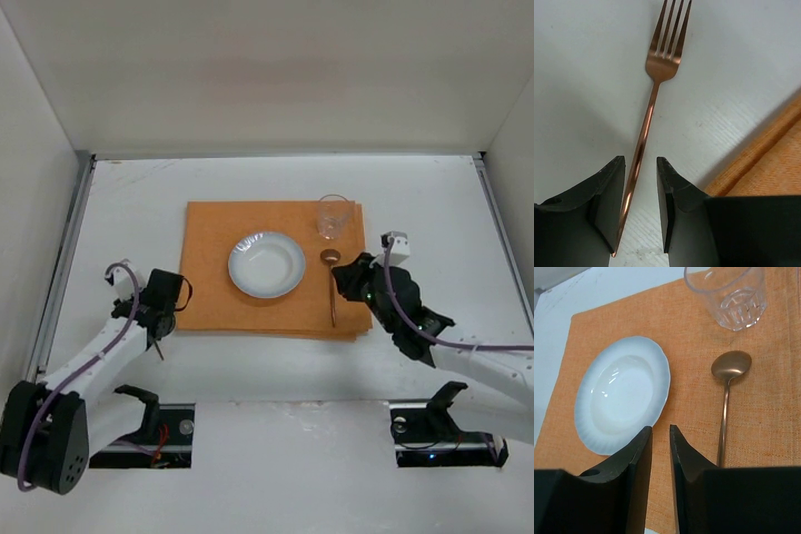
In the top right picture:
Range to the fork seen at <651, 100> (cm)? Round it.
17 centimeters
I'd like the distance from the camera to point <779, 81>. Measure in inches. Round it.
7 inches
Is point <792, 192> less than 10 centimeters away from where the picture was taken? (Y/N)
N
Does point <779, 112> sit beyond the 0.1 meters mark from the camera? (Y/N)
Y
